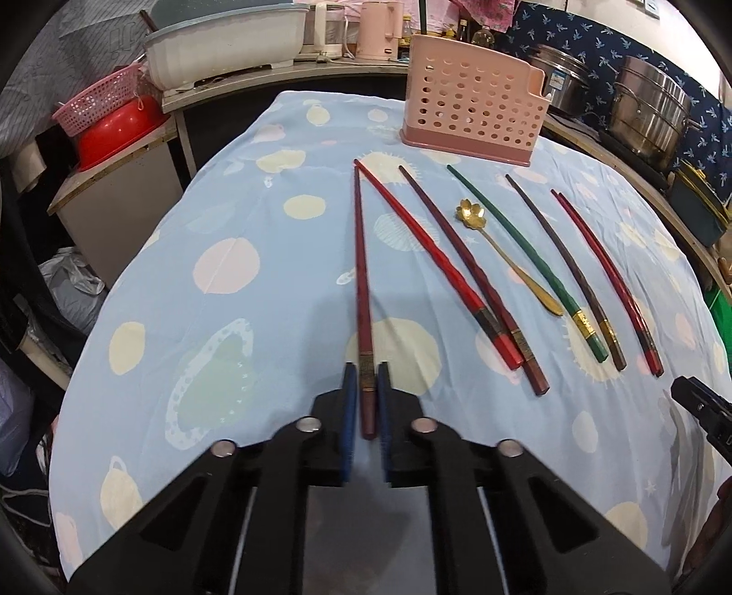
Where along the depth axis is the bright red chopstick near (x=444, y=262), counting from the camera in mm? approximately 176 mm
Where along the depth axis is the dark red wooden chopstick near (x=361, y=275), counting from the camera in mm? approximately 167 mm
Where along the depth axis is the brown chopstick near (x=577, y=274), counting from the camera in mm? approximately 181 mm
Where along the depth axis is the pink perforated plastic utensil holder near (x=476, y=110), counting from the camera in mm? approximately 260 mm
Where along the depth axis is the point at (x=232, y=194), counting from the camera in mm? approximately 214 mm
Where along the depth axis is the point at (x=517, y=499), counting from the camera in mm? approximately 46 mm
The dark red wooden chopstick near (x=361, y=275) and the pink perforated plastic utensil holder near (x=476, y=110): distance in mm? approximately 262 mm
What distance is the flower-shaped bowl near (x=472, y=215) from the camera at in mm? approximately 206 mm
